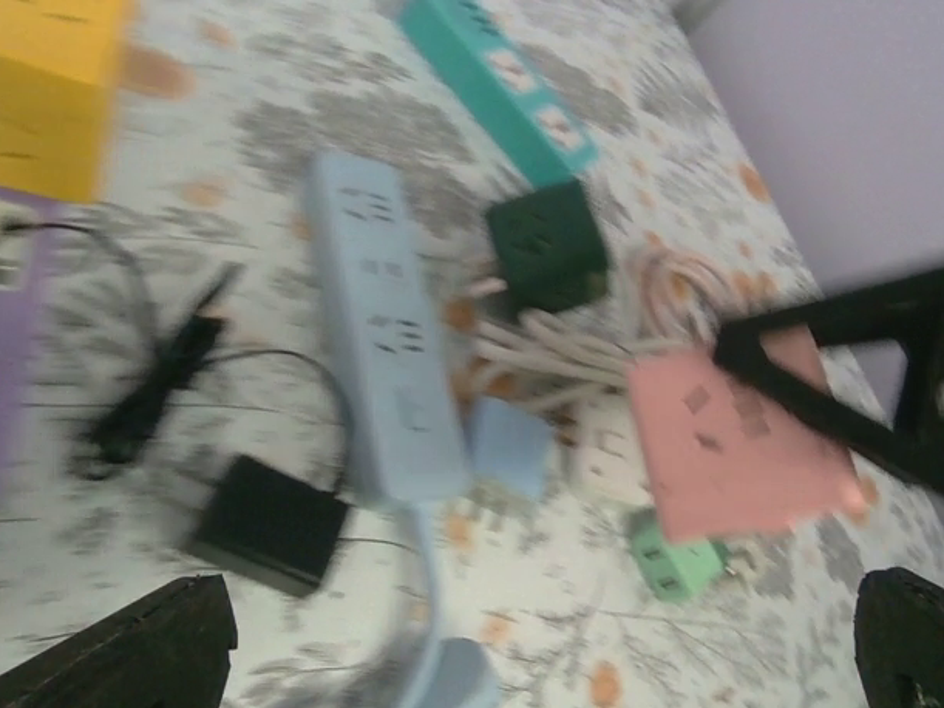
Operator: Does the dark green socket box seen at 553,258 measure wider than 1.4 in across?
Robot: Yes
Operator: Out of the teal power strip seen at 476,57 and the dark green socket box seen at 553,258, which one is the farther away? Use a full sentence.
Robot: Comparing the teal power strip seen at 476,57 with the dark green socket box seen at 553,258, the object at greater depth is the teal power strip.
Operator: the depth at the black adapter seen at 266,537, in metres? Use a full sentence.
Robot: The distance between the lens and the black adapter seen at 266,537 is 0.232 m.
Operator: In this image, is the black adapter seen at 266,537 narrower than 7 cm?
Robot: Yes
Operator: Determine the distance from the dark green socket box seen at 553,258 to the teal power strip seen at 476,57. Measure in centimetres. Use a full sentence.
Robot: Taking depth into account, the dark green socket box seen at 553,258 and the teal power strip seen at 476,57 are 17.5 cm apart.
